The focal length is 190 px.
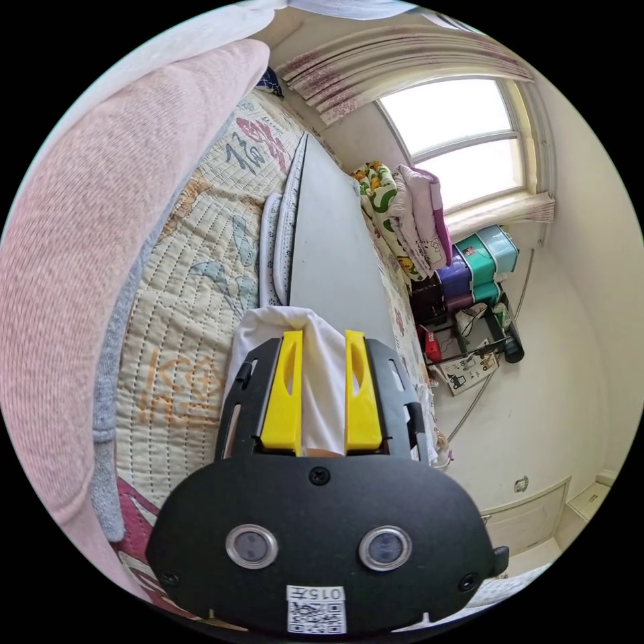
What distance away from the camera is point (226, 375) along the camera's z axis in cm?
14.4

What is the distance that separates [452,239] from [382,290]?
1.71 meters

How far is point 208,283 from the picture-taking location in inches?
6.06

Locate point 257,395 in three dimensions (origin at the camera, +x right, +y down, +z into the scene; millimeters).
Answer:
(-28, 29, 76)

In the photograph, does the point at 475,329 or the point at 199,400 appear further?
the point at 475,329

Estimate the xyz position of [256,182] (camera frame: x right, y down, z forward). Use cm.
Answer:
(-11.2, -24.5, 24.9)

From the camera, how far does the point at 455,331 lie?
2.07 m

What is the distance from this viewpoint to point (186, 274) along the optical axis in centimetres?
13.6

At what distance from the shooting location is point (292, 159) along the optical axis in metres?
0.39

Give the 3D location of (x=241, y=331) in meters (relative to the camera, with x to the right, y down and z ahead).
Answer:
(-0.072, 0.002, 0.158)

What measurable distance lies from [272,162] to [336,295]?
32.5 cm

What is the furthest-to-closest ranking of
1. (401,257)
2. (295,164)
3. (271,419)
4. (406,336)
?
(401,257) → (406,336) → (295,164) → (271,419)

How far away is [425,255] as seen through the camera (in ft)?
4.04

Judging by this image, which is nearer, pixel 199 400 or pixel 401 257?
pixel 199 400

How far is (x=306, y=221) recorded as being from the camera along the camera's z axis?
0.30 meters

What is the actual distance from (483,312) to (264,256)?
2.35 m

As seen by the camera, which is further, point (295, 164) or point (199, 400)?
point (295, 164)

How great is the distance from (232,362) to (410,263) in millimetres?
1491

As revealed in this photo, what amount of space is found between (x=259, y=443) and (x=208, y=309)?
0.425 feet

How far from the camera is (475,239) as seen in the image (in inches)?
58.69

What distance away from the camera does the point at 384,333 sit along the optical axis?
0.49m

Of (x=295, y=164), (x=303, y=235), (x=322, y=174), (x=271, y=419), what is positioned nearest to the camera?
(x=271, y=419)

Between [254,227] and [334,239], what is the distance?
0.664ft
